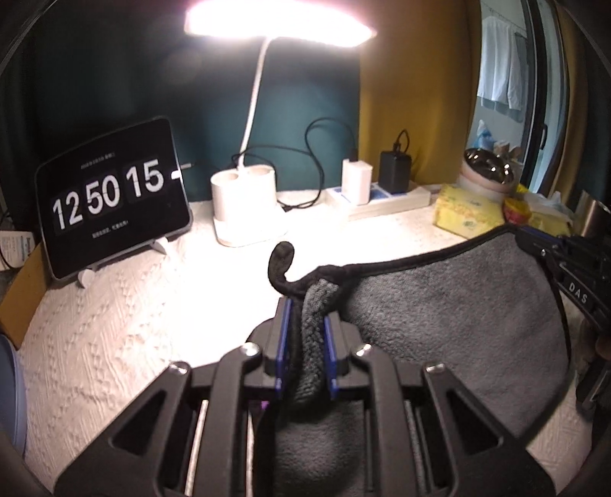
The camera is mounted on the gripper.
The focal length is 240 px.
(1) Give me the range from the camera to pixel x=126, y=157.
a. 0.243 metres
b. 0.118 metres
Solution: a
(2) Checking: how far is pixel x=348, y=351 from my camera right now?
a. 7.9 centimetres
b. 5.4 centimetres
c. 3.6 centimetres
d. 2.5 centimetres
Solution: a
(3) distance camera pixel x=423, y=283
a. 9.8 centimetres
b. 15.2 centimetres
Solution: b
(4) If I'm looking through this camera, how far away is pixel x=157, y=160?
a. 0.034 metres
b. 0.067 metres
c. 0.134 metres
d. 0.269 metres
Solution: d
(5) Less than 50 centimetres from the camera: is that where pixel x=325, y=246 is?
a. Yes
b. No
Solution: a
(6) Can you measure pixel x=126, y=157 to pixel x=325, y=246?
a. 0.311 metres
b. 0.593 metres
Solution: a
